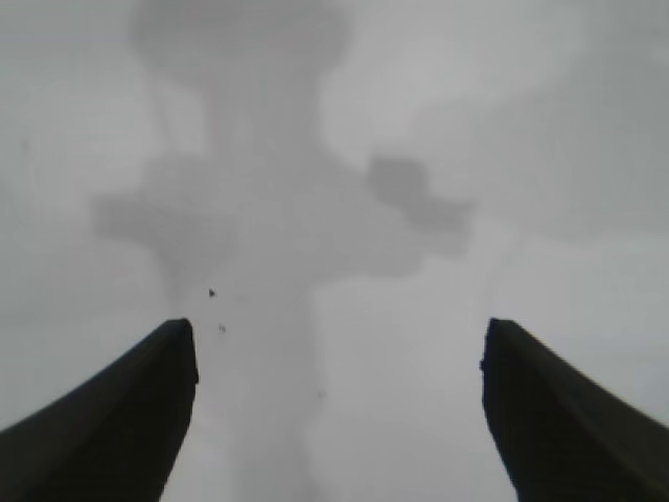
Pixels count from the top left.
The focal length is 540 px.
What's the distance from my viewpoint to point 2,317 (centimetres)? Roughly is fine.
roughly 28 cm

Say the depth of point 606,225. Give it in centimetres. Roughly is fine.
roughly 26 cm

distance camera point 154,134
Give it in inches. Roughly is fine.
roughly 10 in

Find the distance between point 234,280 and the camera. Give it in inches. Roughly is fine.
roughly 11 in

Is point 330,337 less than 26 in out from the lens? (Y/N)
Y

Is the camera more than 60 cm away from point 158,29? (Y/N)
N

